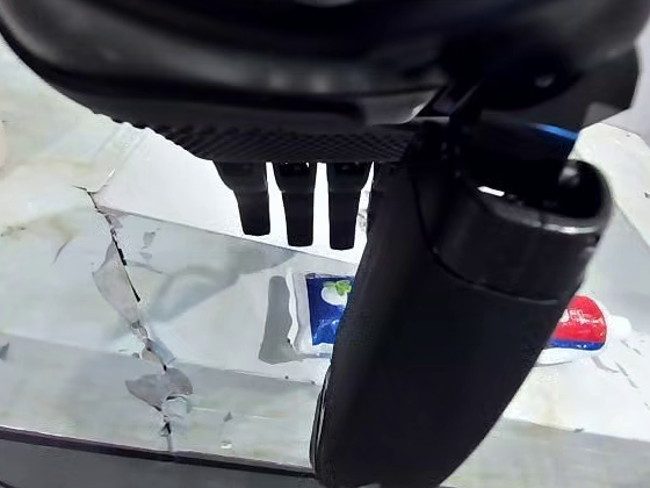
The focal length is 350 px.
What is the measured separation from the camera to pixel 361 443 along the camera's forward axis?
7.5cm

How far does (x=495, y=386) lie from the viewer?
0.199 feet

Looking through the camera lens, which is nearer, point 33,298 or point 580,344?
point 33,298

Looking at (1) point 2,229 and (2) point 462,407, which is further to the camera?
(1) point 2,229

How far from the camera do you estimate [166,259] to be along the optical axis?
0.202 metres

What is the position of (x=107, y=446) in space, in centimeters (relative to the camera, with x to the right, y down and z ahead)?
(-13.0, 12.2, 21.4)

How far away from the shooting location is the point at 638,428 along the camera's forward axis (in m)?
0.205

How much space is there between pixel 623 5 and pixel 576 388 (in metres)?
0.245

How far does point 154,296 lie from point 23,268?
0.203ft

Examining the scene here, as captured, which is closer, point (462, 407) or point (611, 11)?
point (611, 11)

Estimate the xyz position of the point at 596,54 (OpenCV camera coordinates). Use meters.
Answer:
(0.036, -0.025, 0.046)

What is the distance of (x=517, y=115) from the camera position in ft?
0.164

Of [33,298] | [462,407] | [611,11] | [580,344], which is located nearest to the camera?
[611,11]

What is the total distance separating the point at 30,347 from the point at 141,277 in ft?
0.174

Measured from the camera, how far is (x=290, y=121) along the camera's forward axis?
0.062 meters

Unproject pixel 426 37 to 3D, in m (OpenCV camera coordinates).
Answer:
(0.013, -0.026, 0.045)

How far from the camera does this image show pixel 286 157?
7.9 centimetres

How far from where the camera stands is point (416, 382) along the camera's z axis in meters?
0.063

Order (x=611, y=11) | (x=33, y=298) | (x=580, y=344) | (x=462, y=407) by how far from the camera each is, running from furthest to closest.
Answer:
(x=580, y=344) > (x=33, y=298) > (x=462, y=407) > (x=611, y=11)

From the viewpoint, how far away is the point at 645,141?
574mm

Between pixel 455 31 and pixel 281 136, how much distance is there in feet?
0.118

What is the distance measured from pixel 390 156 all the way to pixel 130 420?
0.662 feet

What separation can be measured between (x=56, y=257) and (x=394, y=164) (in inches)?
7.50
